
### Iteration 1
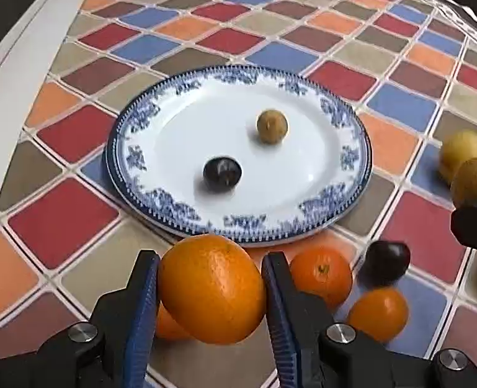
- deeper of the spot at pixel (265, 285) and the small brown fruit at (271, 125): the small brown fruit at (271, 125)
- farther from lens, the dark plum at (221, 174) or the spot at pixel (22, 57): the spot at pixel (22, 57)
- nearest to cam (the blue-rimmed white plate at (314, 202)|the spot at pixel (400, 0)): the blue-rimmed white plate at (314, 202)

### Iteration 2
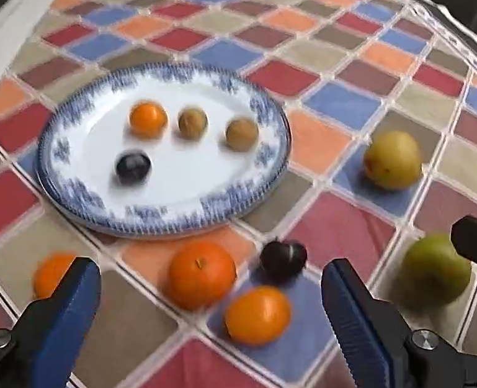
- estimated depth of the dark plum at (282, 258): 23cm

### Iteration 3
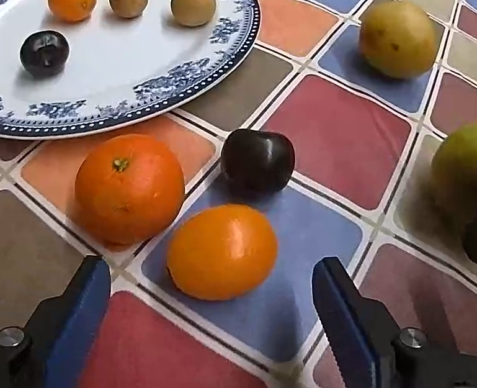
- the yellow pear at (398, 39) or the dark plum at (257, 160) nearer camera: the dark plum
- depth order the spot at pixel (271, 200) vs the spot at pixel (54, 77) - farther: the spot at pixel (54, 77)
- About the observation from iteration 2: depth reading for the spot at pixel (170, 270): 22cm
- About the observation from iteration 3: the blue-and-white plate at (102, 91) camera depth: 18cm
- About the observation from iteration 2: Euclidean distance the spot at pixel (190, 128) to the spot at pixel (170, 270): 14cm
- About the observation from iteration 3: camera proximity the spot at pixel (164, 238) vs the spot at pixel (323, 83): the spot at pixel (164, 238)
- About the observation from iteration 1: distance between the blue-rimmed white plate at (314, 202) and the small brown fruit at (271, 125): 8cm
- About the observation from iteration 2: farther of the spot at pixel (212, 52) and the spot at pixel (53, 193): the spot at pixel (212, 52)
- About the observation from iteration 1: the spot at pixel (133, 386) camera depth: 7cm
